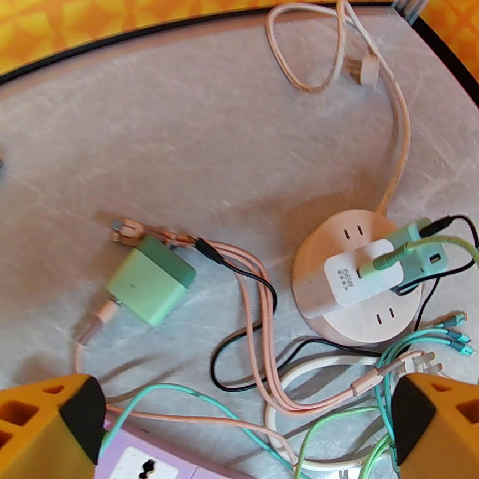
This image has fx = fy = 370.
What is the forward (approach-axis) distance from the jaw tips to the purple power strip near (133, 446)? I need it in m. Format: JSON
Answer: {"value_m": 0.036}
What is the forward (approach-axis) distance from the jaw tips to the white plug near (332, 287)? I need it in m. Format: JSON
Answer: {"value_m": 0.094}
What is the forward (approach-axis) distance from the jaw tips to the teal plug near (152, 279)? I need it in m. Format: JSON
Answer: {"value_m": 0.119}
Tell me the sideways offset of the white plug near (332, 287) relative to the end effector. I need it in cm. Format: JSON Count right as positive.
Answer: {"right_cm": 6.1}
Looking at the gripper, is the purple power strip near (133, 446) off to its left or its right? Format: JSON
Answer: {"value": "left"}
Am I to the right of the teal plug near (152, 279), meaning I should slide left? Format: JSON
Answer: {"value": true}
